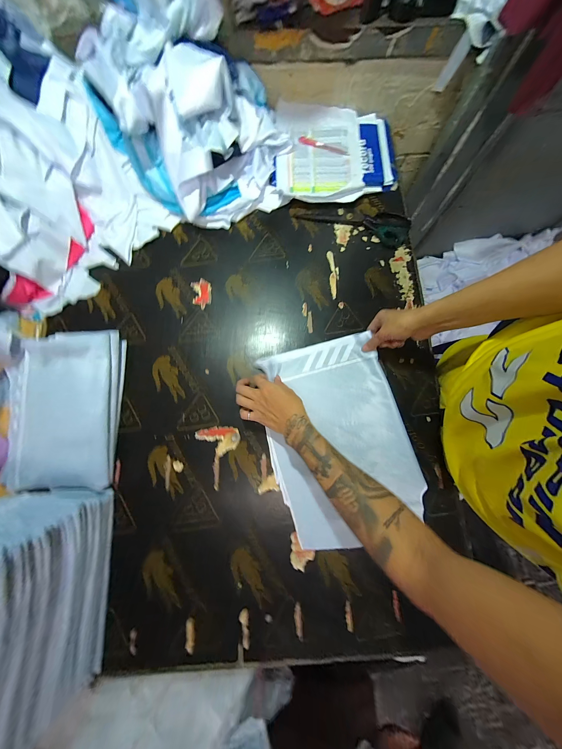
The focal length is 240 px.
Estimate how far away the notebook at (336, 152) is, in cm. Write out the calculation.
Opposite edges: (276, 159), (394, 158)
Actual span ≈ 31.2 cm
Apparent span = √((394 − 276)² + (159 − 158)²) = 118 px
Depth = focal length × actual span / apparent span = 240 × 31.2 / 118 = 63.5 cm
